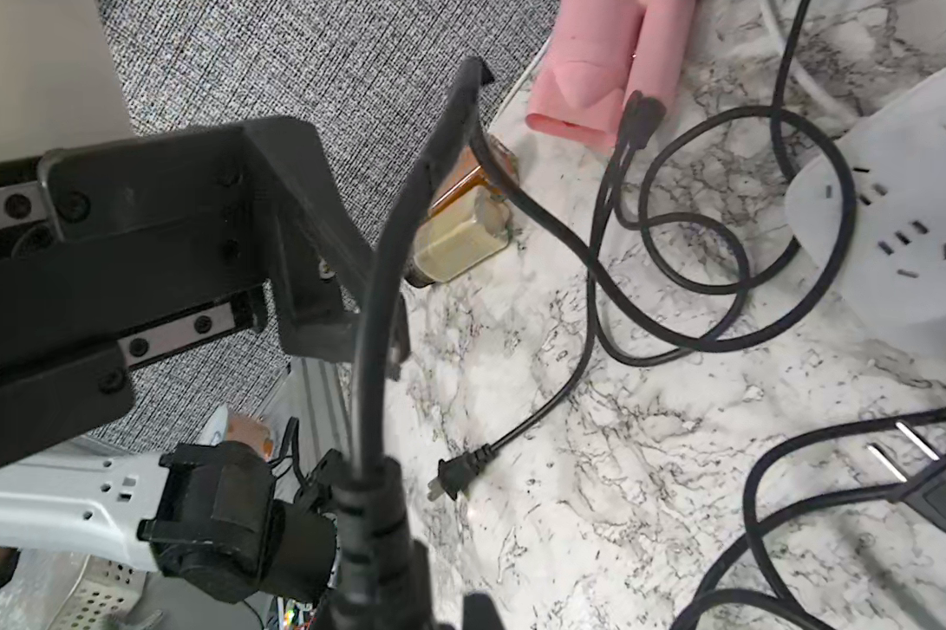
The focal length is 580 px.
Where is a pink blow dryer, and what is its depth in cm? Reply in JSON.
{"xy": [628, 10], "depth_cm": 43.8}
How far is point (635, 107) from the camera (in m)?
0.404
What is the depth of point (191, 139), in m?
0.145
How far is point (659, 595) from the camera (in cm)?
27.6
